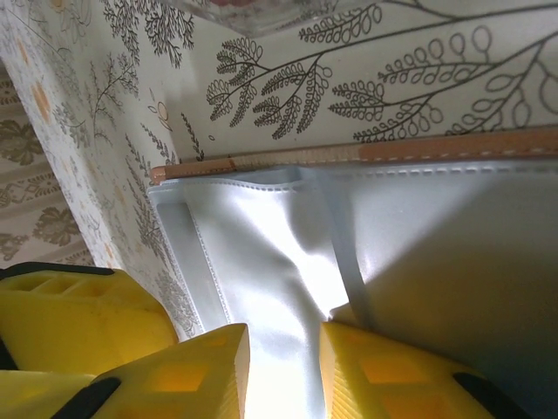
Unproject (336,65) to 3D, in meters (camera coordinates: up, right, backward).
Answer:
(0.028, 0.011, -0.065)

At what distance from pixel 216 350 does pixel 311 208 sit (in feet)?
0.124

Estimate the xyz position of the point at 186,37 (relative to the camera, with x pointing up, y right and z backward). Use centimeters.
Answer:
(5.0, -2.8, -9.9)

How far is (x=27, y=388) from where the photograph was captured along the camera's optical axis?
0.225 feet

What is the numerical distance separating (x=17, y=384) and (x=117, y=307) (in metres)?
0.035

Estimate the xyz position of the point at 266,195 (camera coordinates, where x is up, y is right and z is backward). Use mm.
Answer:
(3, -4, -85)

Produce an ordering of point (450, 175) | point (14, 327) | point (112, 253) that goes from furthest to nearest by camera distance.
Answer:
point (112, 253), point (14, 327), point (450, 175)

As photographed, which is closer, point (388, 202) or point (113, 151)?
point (388, 202)

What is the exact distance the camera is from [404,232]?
0.212 ft

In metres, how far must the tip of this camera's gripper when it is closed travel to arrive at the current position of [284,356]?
0.024

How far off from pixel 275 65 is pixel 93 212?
0.338 metres

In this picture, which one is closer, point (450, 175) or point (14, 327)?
point (450, 175)

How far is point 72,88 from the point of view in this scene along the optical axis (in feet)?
0.720

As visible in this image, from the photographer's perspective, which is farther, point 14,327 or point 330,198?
point 14,327

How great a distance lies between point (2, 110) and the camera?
49.3 cm

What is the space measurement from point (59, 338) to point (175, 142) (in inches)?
3.05

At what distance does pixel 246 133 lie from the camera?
95 millimetres

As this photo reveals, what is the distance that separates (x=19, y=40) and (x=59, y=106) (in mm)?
80

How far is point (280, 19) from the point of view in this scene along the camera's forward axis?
7.1cm

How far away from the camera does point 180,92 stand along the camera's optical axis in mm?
114

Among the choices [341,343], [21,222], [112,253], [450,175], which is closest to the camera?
[450,175]

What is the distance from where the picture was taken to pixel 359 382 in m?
0.061

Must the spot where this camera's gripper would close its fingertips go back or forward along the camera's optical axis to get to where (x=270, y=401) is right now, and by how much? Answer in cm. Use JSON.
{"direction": "forward", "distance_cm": 3.9}

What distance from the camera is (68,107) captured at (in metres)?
0.250

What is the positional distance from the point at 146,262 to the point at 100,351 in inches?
6.04

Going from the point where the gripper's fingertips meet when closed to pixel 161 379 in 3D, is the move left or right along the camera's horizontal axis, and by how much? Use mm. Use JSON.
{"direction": "left", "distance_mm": 24}

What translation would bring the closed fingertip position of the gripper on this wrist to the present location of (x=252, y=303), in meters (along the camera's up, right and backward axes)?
(0.005, -0.011, -0.019)
